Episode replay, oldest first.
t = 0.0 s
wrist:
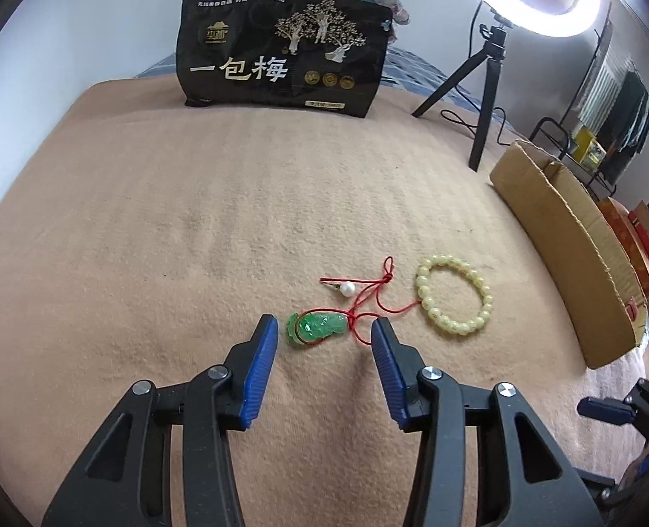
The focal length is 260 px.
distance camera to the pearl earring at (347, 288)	5.6 in
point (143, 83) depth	10.4 in
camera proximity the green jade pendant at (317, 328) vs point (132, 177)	the green jade pendant at (317, 328)
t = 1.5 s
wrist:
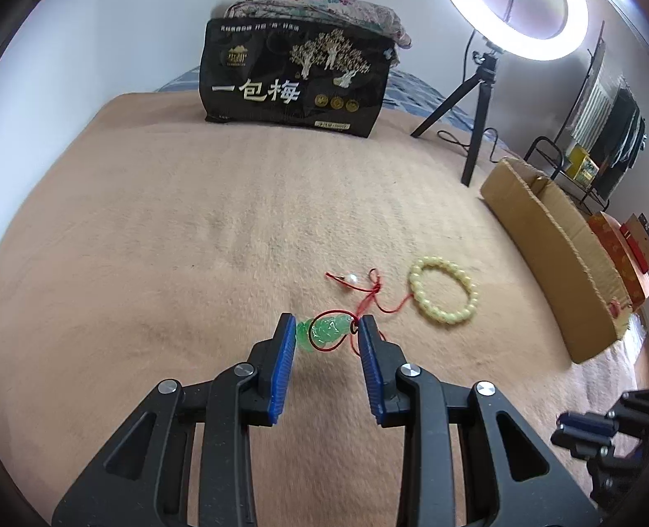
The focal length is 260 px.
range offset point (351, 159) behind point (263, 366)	7.5 in
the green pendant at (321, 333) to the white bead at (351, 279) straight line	1.6 in
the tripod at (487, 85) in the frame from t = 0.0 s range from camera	8.8 in
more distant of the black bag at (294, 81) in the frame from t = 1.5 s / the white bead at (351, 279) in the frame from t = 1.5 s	the black bag
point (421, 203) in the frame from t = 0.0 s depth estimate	8.1 in
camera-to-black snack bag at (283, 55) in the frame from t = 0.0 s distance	8.5 in
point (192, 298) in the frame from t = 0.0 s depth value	4.9 in
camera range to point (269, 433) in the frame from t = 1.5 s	4.1 in
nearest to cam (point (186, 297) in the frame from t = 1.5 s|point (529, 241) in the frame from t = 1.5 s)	point (186, 297) in the frame from t = 1.5 s
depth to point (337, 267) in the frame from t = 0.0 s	6.0 in
